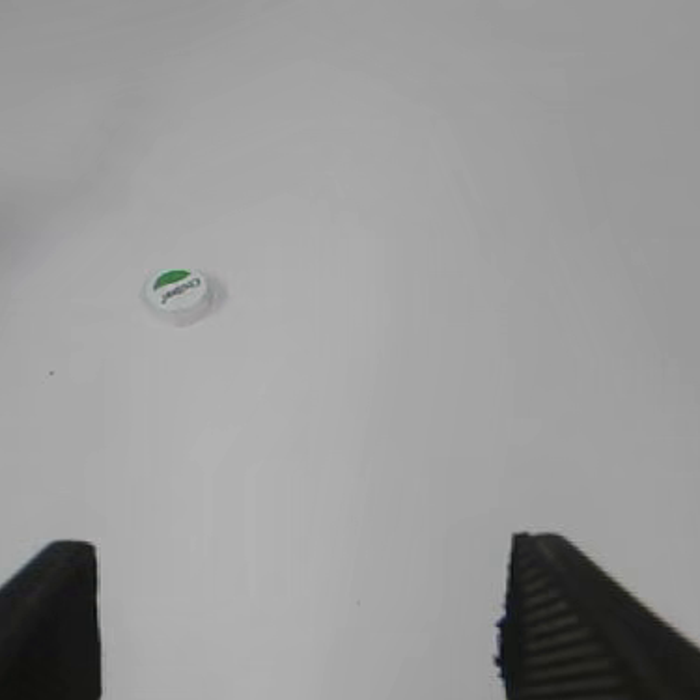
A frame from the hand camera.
How far do I need to slide sideways to line up with the white cap? Use a full sentence. Answer: The arm's lateral step to align the jaws with the white cap is 5.7 cm to the left.
82 cm forward along the gripper axis — would that still leave it short of the white cap? True or false? Answer: false
